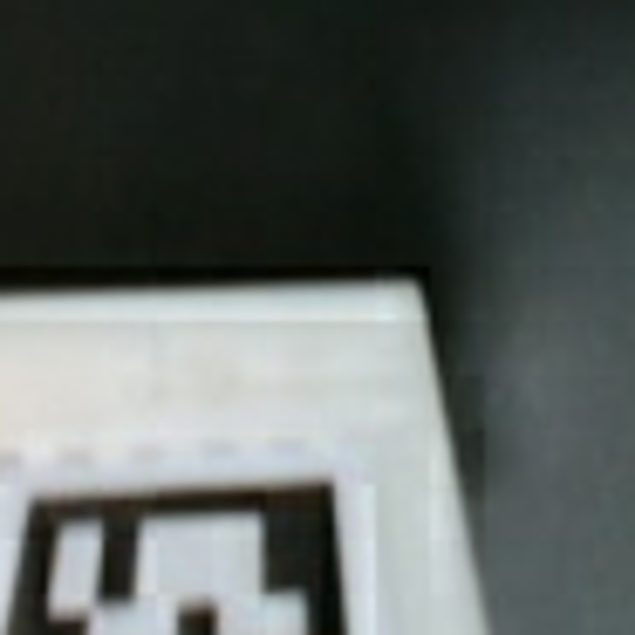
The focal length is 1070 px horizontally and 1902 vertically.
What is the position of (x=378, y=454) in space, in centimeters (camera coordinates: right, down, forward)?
(0.5, 0.6, 8.1)

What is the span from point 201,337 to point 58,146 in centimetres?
1.5

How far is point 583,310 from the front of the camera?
0.097 metres

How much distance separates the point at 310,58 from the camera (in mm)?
90

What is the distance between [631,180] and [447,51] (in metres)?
0.018

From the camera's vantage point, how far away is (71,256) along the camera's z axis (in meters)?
0.093

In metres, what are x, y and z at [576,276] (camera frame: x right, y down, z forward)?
(0.023, -0.002, 0.096)

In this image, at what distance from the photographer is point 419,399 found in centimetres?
8.6

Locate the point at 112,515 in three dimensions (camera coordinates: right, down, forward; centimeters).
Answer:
(-1.4, 0.8, 7.5)

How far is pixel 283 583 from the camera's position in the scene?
0.072 metres

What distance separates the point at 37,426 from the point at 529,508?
4.6cm

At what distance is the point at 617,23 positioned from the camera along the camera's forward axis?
0.091 m

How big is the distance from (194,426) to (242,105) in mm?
17

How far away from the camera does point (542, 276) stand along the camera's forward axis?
0.096 meters

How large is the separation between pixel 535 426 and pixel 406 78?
0.023m

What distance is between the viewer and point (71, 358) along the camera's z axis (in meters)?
0.088

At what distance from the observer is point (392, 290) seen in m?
0.091

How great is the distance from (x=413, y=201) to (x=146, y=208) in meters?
0.023
